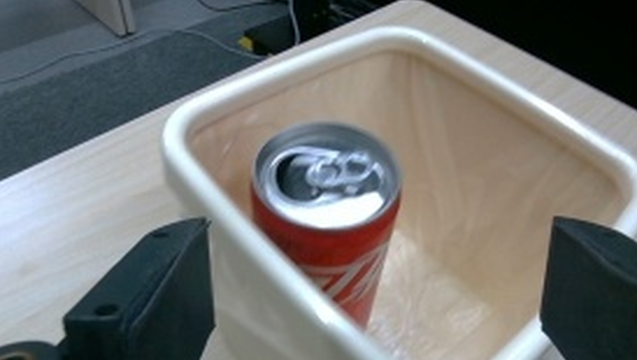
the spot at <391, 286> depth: 31.8 cm.
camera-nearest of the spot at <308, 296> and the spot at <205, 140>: The spot at <308, 296>.
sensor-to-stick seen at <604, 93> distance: Not visible.
